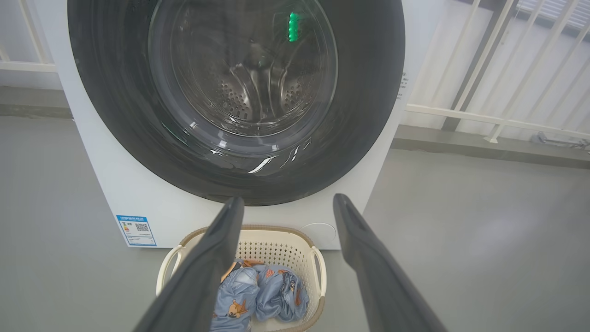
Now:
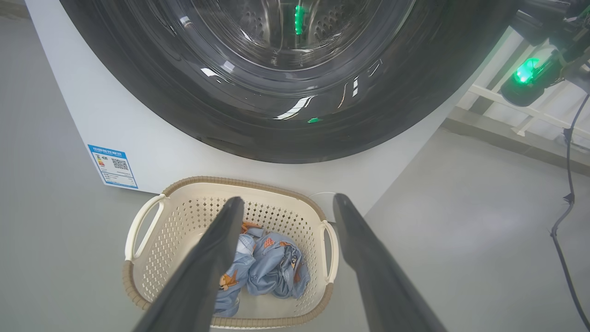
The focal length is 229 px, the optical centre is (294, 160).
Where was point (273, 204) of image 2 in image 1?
[270, 241]
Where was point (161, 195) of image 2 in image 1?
[179, 246]
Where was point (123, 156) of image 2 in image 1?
[145, 220]
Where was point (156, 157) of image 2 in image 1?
[171, 216]
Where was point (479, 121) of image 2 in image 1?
[453, 138]
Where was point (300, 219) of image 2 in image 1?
[295, 250]
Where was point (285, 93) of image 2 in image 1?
[263, 152]
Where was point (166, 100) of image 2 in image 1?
[178, 172]
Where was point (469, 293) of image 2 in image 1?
[461, 295]
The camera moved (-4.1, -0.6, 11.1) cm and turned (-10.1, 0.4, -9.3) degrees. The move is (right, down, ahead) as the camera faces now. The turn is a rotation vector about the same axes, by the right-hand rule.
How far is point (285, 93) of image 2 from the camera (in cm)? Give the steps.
Same point in image 1: (263, 152)
Lens distortion: small
Corrected for the turn = (263, 152) rotated by (10.1, -0.4, 9.3) degrees = (266, 106)
Parallax in x = 266 - 285 = -19 px
Pixels from centre = 266 - 294 = -28 px
Depth = (focal length * move right - pixels from centre * move ahead) / parallax = (229 * (-4.1) - (-28) * 11.1) / (-19) = (-938.9 - (-310.8)) / (-19) = -628.1 / (-19) = 33.1 cm
